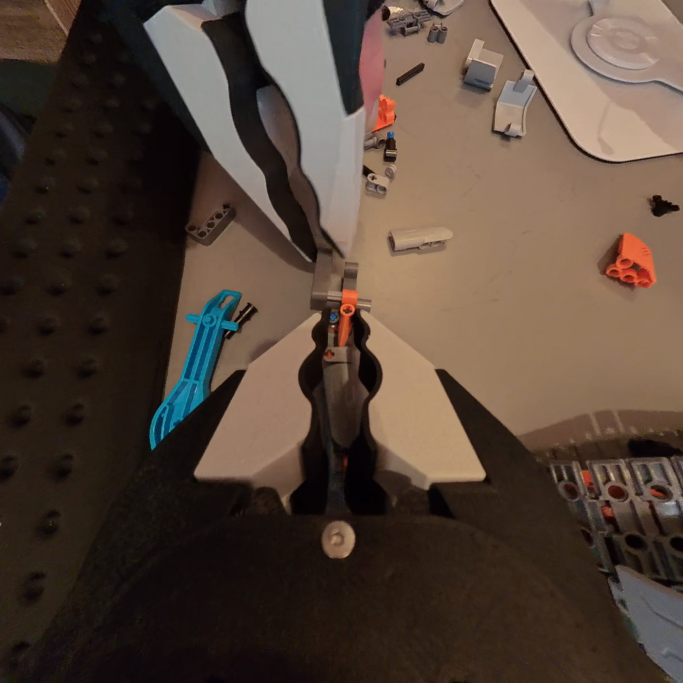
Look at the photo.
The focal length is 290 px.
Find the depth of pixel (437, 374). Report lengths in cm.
9.3 cm.
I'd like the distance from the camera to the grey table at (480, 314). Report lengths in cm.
17.6 cm.
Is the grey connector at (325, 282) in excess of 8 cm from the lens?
Yes.
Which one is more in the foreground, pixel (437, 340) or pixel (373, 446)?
Pixel (373, 446).
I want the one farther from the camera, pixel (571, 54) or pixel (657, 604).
Pixel (571, 54).
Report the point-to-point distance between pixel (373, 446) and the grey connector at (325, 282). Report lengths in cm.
10.0 cm.
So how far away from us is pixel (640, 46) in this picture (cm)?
24.2 cm.
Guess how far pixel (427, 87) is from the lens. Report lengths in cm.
23.4 cm.
